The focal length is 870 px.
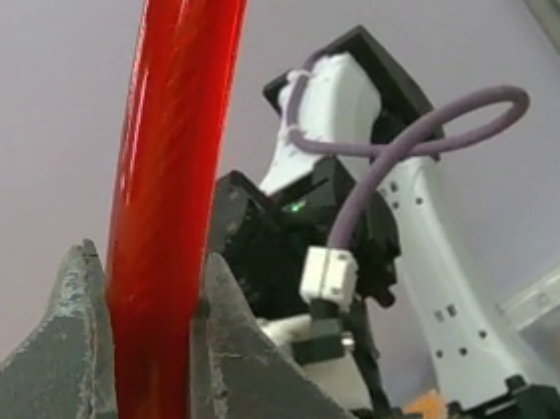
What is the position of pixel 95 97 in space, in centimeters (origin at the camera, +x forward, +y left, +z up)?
(82.7, 18.0, 10.9)

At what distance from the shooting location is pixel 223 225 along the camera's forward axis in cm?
38.2

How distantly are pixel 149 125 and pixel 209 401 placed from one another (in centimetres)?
3.3

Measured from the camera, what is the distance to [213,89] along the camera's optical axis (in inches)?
3.96

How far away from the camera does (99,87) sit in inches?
32.43

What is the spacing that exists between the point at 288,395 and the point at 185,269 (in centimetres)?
2.3

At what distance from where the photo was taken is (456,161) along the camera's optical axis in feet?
2.94

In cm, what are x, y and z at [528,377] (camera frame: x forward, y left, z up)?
(62.5, -16.7, -11.4)

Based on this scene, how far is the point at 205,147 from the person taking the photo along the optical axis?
0.10 m

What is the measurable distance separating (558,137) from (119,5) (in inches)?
17.82

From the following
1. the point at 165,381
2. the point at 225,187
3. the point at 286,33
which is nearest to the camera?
the point at 165,381

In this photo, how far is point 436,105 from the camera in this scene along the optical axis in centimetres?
87.2

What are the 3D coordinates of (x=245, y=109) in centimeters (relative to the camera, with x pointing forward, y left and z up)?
(84.5, 3.5, 9.8)

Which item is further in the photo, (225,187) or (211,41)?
(225,187)

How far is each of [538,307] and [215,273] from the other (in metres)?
0.84

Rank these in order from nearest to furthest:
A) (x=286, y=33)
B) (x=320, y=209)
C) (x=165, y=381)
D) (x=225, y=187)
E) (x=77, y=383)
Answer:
(x=77, y=383)
(x=165, y=381)
(x=225, y=187)
(x=320, y=209)
(x=286, y=33)

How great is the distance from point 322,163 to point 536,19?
435 mm

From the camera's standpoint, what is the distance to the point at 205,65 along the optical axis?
9.9 cm

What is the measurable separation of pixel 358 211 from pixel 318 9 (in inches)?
16.77

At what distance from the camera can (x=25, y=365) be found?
3.70 inches

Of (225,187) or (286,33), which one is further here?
(286,33)

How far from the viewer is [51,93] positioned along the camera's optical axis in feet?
2.69
